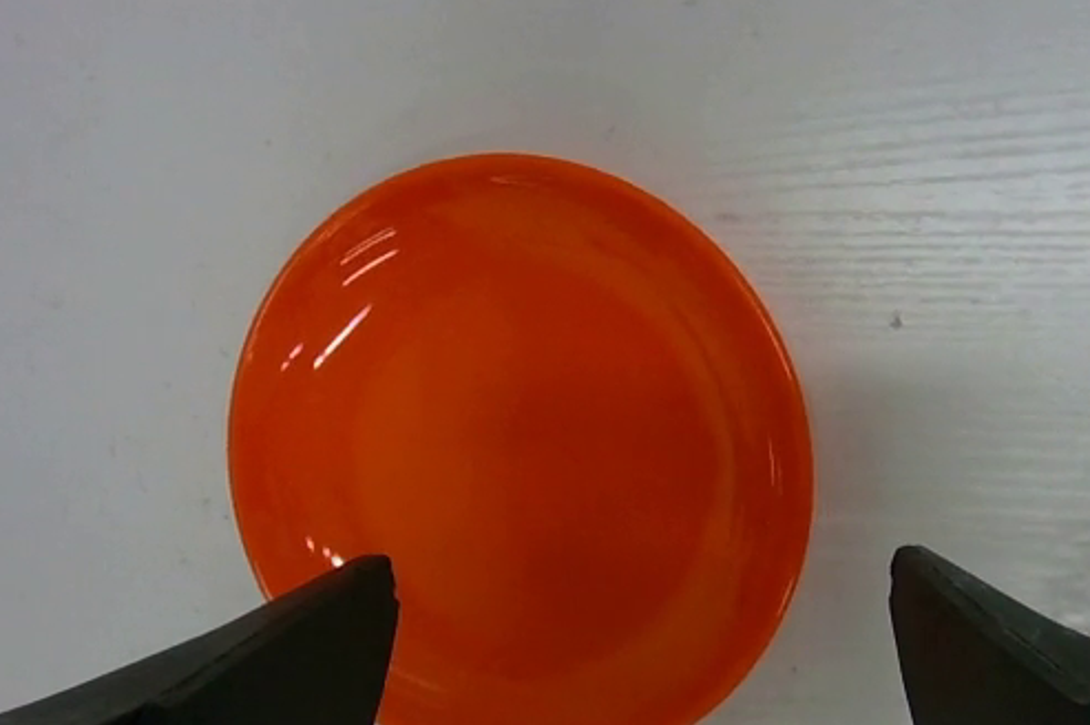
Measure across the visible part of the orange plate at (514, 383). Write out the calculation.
Physical size ≈ 15.3 cm
Edge pixels: (321, 225), (730, 690)
Size in pixels = √((730 − 321)² + (690 − 225)²) = 619 px
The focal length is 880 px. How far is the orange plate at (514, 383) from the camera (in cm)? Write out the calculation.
Depth = focal length × physical size ÷ size in pixels = 880 × 15.3 ÷ 619 = 21.8 cm
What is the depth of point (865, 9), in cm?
19.5
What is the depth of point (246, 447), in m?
0.230
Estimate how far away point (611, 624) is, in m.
0.222
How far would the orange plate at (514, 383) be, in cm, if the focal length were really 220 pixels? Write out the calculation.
Depth = focal length × physical size ÷ size in pixels = 220 × 15.3 ÷ 619 = 5.4 cm
